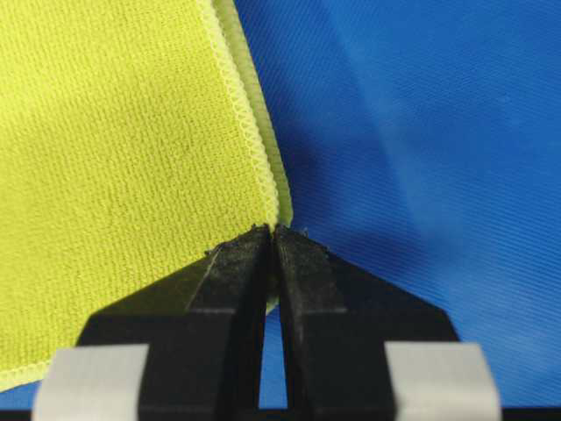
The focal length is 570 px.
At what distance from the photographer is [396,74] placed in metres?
0.183

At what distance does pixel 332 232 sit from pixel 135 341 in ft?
0.348

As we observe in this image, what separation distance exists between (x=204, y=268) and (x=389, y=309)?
0.039 m

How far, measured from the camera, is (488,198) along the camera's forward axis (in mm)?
180

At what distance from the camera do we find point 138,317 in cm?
8.4

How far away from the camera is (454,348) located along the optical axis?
76 mm

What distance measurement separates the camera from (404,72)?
0.602ft

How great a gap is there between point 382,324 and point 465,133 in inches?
4.57

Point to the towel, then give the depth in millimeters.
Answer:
(115, 175), 159 millimeters

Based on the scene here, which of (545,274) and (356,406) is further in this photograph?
(545,274)

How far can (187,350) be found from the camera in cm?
7.8

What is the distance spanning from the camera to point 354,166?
18.0cm

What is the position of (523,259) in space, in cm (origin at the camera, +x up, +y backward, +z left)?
(-1.3, -17.8, -7.7)

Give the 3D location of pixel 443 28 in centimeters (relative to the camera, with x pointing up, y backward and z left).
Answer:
(6.2, -18.5, -5.4)

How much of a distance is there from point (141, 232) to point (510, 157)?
0.117m

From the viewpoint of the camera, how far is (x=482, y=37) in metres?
0.185

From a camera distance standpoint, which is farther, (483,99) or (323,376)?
(483,99)
